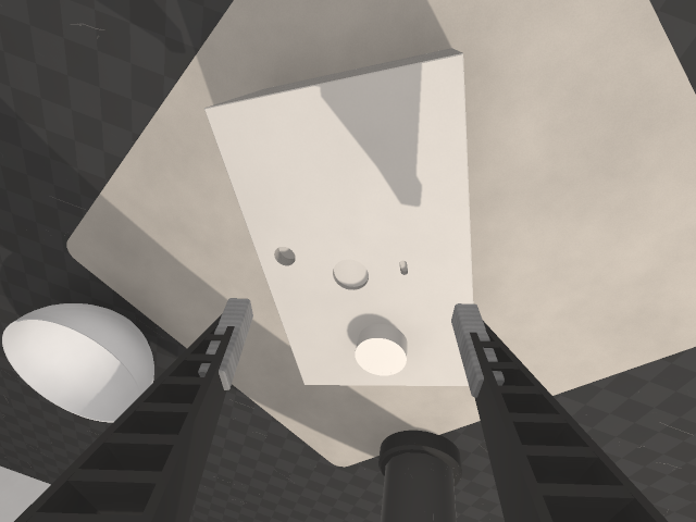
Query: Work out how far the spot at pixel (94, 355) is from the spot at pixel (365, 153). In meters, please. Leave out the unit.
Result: 0.41
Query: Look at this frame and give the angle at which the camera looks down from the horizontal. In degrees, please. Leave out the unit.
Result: 57
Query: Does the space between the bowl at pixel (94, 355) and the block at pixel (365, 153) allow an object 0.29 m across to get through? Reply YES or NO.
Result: NO.
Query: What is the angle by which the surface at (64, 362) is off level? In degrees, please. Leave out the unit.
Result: 57
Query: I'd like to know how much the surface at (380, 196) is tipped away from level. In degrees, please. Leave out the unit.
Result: 0
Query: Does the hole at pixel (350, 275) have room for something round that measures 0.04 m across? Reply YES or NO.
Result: NO.
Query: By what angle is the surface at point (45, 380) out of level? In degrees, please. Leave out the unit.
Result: 82
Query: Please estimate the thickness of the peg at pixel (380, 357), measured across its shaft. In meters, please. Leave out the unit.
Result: 0.03
